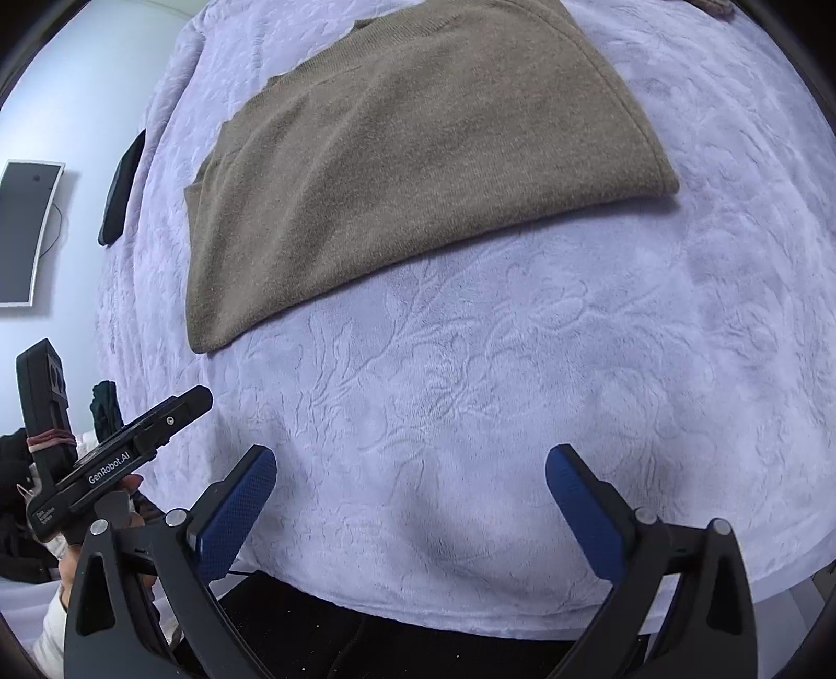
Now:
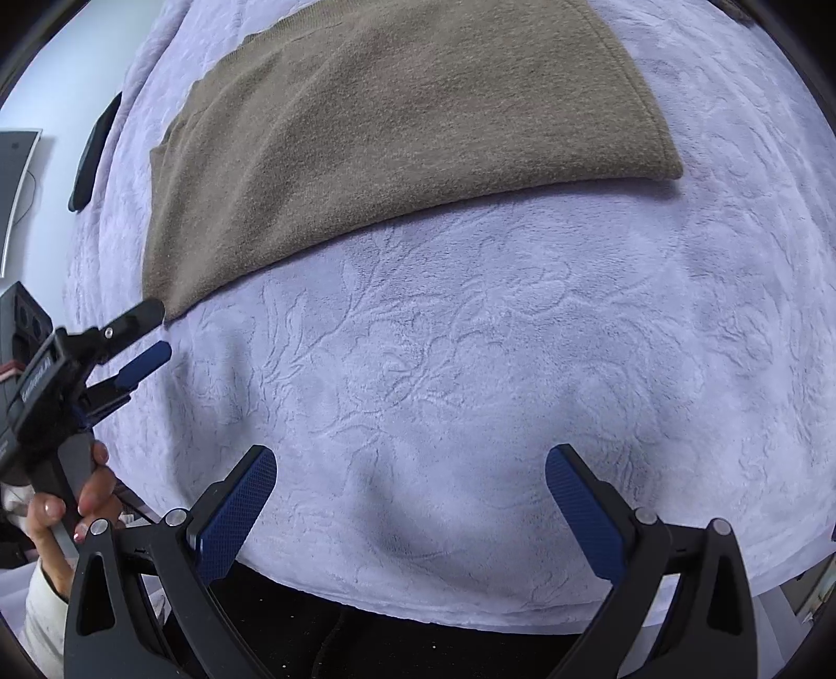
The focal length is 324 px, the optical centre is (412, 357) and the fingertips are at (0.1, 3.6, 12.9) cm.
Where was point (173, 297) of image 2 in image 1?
[217, 328]
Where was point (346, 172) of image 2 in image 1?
[383, 210]
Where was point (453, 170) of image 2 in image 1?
[479, 206]
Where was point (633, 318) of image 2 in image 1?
[645, 325]
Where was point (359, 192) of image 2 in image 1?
[397, 229]
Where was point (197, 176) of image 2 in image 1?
[236, 214]
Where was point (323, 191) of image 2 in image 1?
[363, 228]
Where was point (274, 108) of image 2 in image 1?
[308, 151]
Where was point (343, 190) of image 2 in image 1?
[382, 228]
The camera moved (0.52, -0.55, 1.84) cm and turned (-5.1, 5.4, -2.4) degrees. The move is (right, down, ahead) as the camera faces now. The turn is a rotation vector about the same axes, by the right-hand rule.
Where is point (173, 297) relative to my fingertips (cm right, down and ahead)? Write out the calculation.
Match in image 1: (217, 328)
Lens distortion: too large to triangulate
Estimated depth ≈ 21.7 cm
Right of the camera ≈ -20.5 cm
Down from the camera ≈ -5.1 cm
Offset = (right, down, depth) − fingertips = (-20.5, -5.1, 21.7) − (0.1, 3.6, 12.9) = (-20.6, -8.7, 8.8) cm
Is that point where the fingertips would close? no
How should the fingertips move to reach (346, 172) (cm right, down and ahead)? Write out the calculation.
Match in image 1: (383, 210)
Lens distortion: too large to triangulate
Estimated depth ≈ 14.0 cm
Right of the camera ≈ -3.3 cm
Down from the camera ≈ -9.3 cm
Offset = (right, down, depth) − fingertips = (-3.3, -9.3, 14.0) − (0.1, 3.6, 12.9) = (-3.4, -12.9, 1.1) cm
Is that point where the fingertips would close? no
